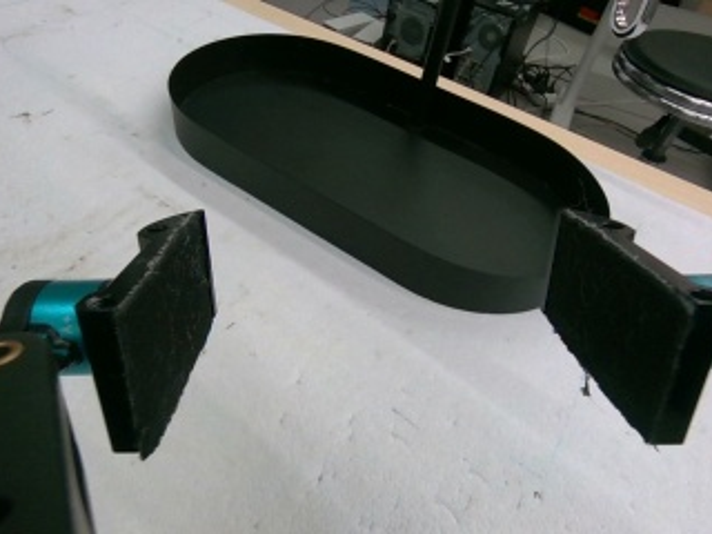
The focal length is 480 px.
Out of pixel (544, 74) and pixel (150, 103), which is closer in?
pixel (150, 103)
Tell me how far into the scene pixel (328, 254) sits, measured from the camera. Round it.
about 26 centimeters
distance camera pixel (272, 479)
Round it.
about 18 centimeters
